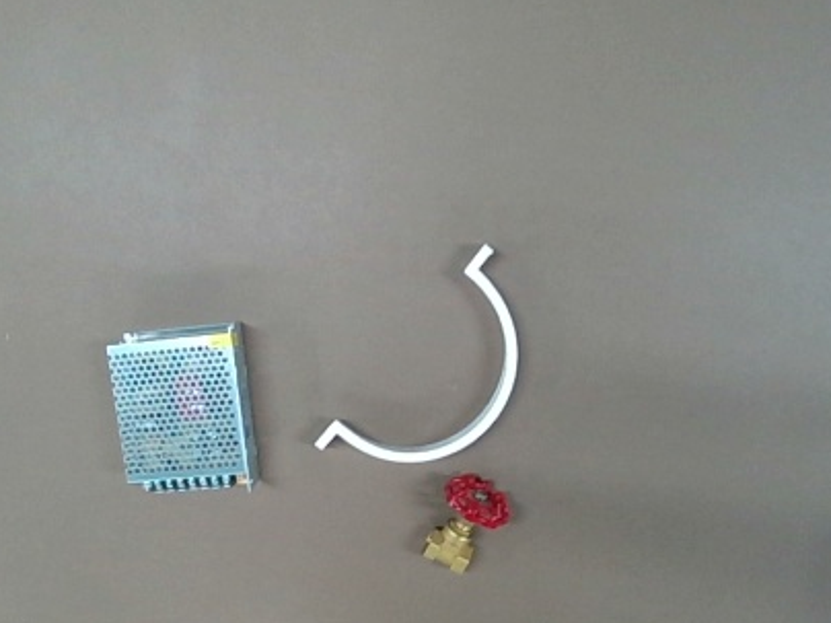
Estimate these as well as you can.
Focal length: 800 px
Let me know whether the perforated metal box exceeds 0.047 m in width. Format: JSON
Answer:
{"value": true}
